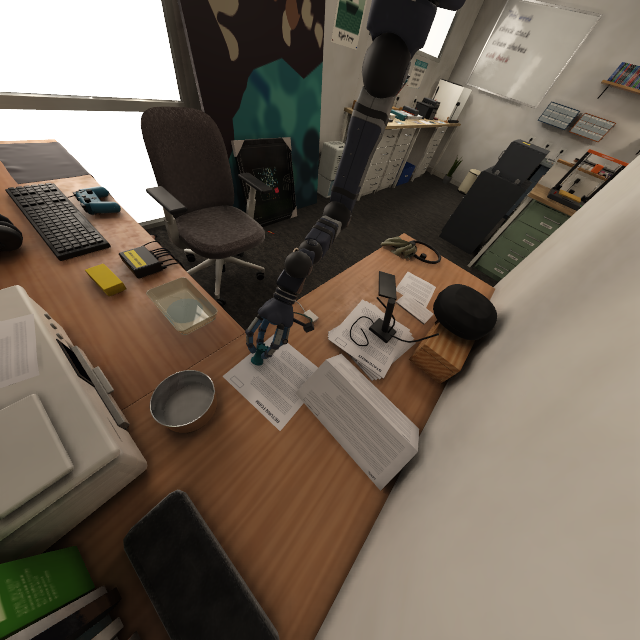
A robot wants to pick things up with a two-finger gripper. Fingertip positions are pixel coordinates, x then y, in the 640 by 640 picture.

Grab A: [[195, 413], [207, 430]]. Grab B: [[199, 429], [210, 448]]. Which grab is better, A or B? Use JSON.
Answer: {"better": "A", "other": "misses"}

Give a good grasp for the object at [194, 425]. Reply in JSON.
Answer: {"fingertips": [[189, 414], [206, 432]]}

